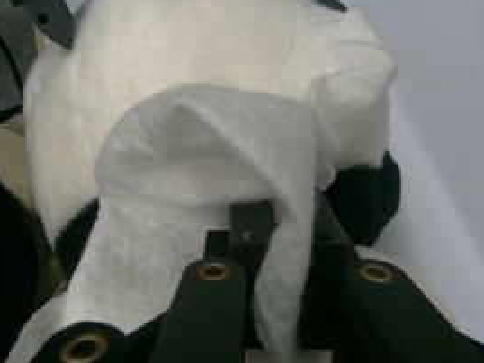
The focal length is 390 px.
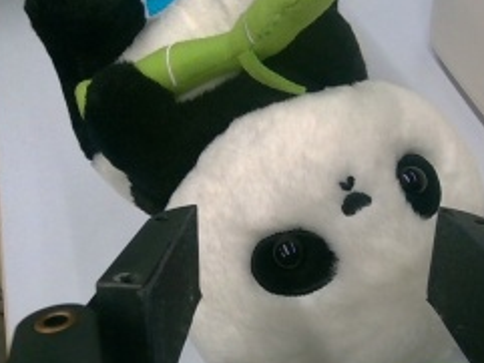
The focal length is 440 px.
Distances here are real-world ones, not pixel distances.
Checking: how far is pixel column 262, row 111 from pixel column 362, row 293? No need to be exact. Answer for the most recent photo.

7cm

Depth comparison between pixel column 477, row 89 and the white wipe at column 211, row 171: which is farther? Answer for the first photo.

Pixel column 477, row 89

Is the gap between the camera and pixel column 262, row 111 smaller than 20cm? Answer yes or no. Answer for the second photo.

Yes

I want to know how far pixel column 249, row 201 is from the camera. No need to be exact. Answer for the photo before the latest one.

10cm

